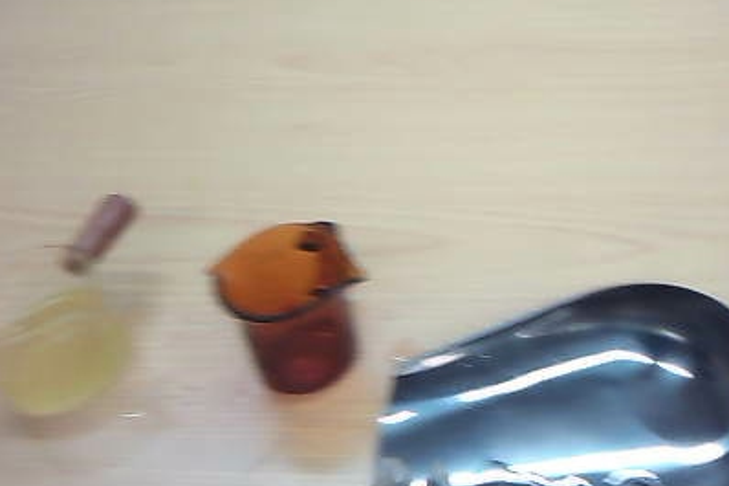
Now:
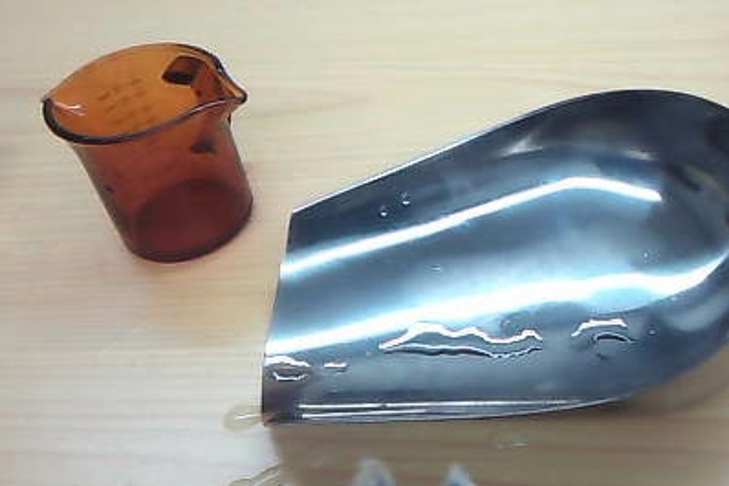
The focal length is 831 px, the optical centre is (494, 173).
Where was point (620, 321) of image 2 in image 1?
[650, 474]
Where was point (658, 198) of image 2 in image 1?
[685, 375]
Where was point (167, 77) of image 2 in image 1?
[299, 247]
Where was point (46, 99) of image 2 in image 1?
[214, 271]
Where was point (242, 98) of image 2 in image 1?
[361, 276]
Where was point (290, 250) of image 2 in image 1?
[395, 399]
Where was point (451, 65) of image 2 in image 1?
[515, 211]
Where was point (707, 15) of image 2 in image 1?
out of view
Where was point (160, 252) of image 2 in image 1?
[291, 387]
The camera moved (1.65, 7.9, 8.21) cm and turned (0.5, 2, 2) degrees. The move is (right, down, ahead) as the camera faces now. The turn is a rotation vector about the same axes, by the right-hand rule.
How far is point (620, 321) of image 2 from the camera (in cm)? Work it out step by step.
In image 1: (650, 474)
Lens distortion: small
With the camera's turn undone = (650, 474) rotated by (-0.5, -2, -2) degrees = (631, 475)
Parallax in y = 475 - 321 = 154 px
Pixels from centre = 475 - 173 = 302 px
Depth = (focal length * move down - pixels from centre * move ahead) / parallax = (831 * 7.9 - 302 * 8.21) / 154 = (6564.9 - 2479.42) / 154 = 4085.48 / 154 = 26.5 cm
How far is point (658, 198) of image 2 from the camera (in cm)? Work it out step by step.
In image 1: (685, 375)
Lens distortion: small
With the camera's turn undone = (685, 375) rotated by (-0.5, -2, -2) degrees = (662, 375)
Parallax in y = 375 - 198 = 177 px
Pixels from centre = 375 - 173 = 202 px
Depth = (focal length * move down - pixels from centre * move ahead) / parallax = (831 * 7.9 - 202 * 8.21) / 177 = (6564.9 - 1658.42) / 177 = 4906.48 / 177 = 27.7 cm
